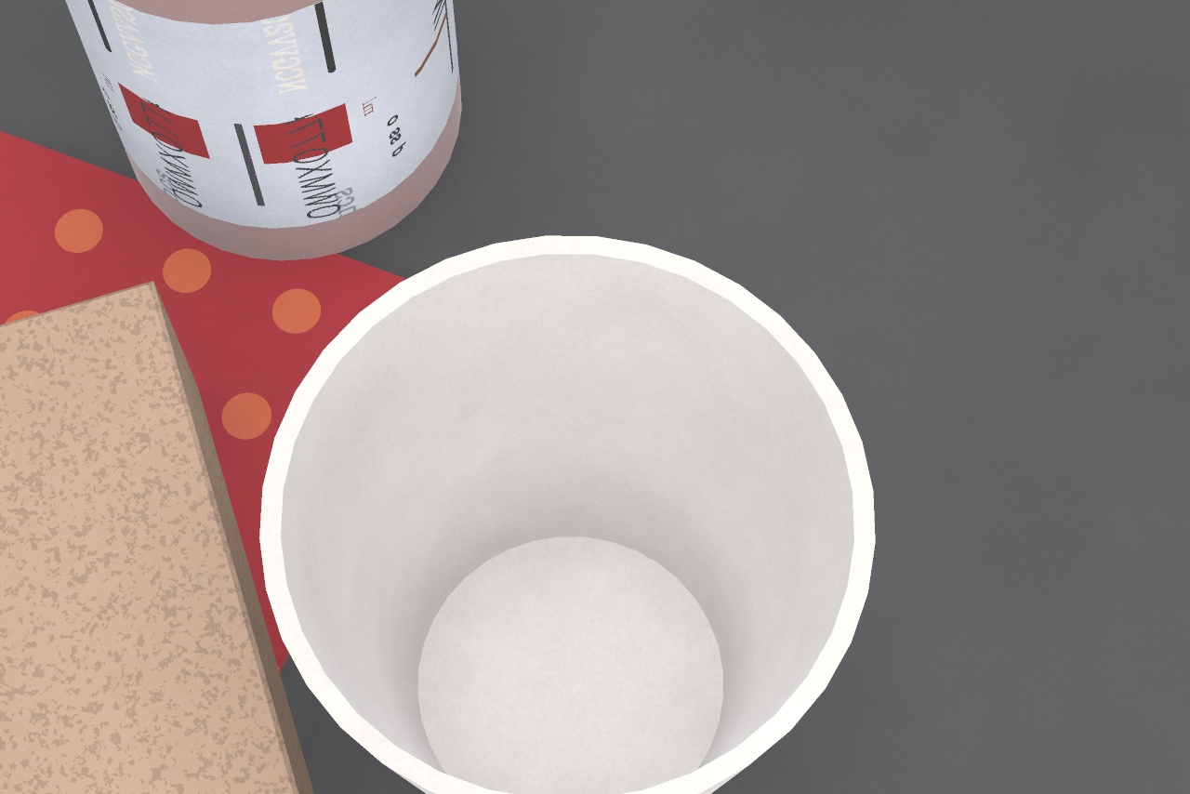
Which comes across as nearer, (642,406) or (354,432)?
(354,432)

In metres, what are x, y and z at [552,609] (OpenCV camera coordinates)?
(-0.008, 0.039, 0.432)

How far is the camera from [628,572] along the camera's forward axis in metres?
0.435

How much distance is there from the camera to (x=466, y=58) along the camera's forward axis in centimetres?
47.8

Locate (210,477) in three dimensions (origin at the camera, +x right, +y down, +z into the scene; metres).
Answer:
(-0.064, 0.013, 0.394)

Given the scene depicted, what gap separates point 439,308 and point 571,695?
0.329 ft

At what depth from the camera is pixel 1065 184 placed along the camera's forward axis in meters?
0.468

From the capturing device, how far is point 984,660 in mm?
433

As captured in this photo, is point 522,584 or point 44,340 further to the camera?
point 522,584

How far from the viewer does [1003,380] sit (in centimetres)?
45.3

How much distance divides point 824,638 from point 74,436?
0.134m

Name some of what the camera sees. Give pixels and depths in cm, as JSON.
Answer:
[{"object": "cup", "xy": [567, 523], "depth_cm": 43.2}]

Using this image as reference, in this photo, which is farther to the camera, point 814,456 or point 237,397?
point 237,397

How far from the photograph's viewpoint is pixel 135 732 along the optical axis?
14.68 inches

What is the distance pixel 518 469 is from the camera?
410 millimetres

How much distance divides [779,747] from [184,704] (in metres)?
0.113

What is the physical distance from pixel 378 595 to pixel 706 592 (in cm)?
6.4

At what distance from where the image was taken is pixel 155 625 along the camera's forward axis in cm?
37.9
